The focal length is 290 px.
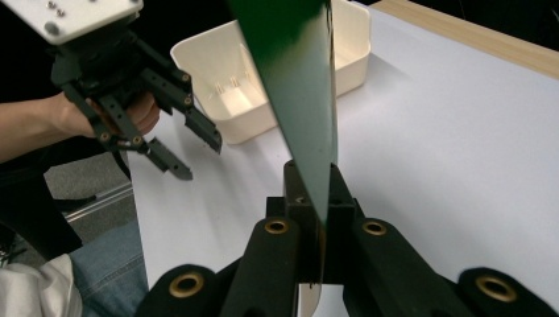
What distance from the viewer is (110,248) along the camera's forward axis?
1.371ft

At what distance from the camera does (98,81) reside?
8.92 inches

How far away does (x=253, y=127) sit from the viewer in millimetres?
350

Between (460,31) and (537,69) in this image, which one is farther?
(460,31)

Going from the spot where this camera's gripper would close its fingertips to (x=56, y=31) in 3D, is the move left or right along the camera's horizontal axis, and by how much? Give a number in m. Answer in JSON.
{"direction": "left", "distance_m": 0.150}

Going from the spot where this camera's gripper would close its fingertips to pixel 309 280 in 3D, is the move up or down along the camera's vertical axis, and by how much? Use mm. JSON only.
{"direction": "down", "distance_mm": 27}

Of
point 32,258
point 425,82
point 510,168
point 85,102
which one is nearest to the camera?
point 85,102

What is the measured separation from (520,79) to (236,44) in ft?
1.209

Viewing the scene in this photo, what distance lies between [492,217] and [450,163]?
0.212 feet

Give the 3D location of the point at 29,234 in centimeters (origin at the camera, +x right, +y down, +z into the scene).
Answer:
(-41.2, 12.6, 47.0)

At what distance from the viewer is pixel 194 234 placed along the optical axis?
0.956ft

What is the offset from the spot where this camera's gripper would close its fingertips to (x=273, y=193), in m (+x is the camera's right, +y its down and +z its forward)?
(-0.015, 0.031, 0.193)

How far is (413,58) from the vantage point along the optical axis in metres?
0.423

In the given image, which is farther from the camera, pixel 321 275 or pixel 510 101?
pixel 510 101

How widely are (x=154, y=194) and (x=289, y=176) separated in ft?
0.940

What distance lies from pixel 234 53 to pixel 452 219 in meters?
0.346

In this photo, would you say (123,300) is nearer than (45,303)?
No

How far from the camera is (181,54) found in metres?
0.385

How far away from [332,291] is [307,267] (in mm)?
172

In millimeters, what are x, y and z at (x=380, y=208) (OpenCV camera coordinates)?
(95, 47, 269)

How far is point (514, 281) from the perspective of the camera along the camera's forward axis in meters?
0.054

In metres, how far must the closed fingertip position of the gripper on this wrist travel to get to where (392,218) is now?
0.181

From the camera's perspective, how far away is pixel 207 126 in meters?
0.239

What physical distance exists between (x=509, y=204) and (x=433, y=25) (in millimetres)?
406

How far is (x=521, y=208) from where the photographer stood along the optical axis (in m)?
0.243

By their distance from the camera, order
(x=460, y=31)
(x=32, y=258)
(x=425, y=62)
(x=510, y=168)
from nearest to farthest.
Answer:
(x=510, y=168)
(x=425, y=62)
(x=460, y=31)
(x=32, y=258)

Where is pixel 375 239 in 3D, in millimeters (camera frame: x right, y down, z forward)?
(22, 19, 66)
